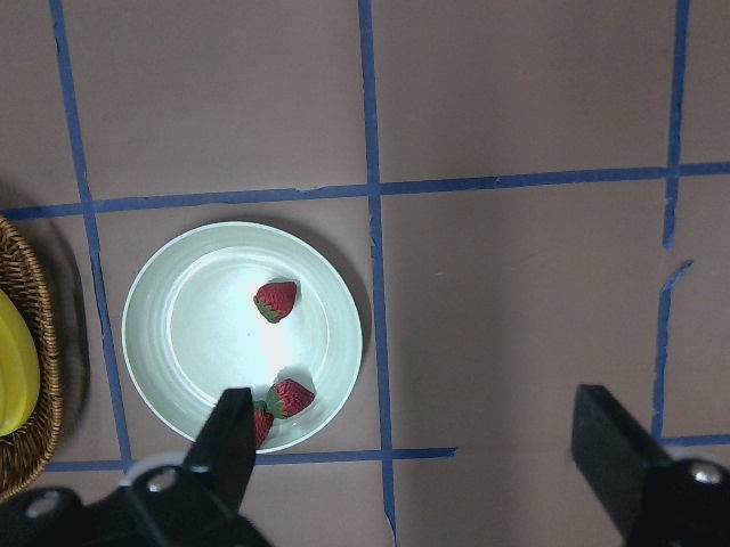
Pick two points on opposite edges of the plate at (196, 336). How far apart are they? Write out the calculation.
Actual size: about 19.9 cm
Edges: (123, 313), (361, 356)
Size in pixels = sqrt((361 - 123)^2 + (356 - 313)^2) = 242 px
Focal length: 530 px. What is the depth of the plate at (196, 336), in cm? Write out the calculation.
Depth = focal length * actual size / size in pixels = 530 * 19.9 / 242 = 43.6 cm
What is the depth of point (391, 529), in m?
0.500
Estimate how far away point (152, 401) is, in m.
0.453
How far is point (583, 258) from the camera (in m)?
0.442
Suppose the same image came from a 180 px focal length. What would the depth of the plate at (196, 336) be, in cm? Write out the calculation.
Depth = focal length * actual size / size in pixels = 180 * 19.9 / 242 = 14.8 cm
